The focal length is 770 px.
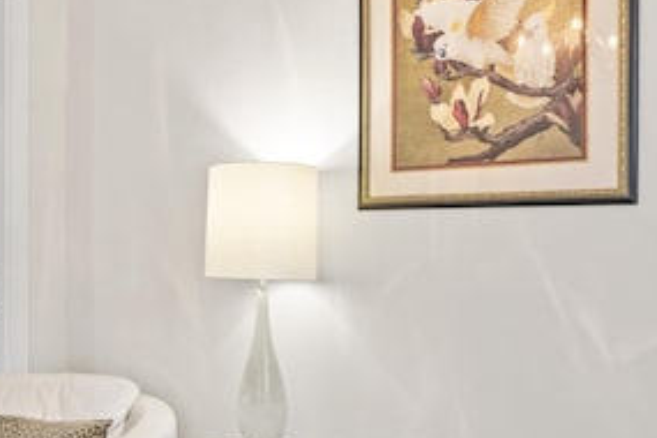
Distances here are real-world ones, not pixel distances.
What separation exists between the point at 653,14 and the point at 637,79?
6.4 inches

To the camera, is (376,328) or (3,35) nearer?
(376,328)

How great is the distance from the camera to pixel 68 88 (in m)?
3.34

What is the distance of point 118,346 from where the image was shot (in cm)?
311

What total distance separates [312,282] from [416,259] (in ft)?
1.21

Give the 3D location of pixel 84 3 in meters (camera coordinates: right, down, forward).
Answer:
(-1.07, -0.95, 3.29)

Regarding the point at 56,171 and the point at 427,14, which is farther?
the point at 56,171

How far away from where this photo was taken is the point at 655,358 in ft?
7.02

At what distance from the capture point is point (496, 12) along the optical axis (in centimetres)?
238

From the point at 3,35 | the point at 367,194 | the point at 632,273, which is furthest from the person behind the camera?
the point at 3,35

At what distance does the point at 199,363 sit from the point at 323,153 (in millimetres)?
936

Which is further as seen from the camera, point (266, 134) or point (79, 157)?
point (79, 157)

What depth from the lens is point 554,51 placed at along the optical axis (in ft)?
7.51

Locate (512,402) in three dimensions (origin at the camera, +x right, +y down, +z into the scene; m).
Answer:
(0.51, 0.53, 2.32)

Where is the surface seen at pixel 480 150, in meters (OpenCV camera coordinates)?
(0.43, -0.20, 2.40)

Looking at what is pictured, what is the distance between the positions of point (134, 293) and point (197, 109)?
790 mm

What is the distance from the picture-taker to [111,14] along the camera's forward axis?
320 centimetres

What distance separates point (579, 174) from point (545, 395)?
0.62 metres

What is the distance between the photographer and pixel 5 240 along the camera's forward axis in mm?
3084

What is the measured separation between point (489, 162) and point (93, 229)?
170 cm

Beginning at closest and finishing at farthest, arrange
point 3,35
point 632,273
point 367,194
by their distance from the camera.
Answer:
point 632,273 → point 367,194 → point 3,35

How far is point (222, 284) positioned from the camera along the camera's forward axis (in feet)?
9.35

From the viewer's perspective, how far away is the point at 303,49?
2716mm
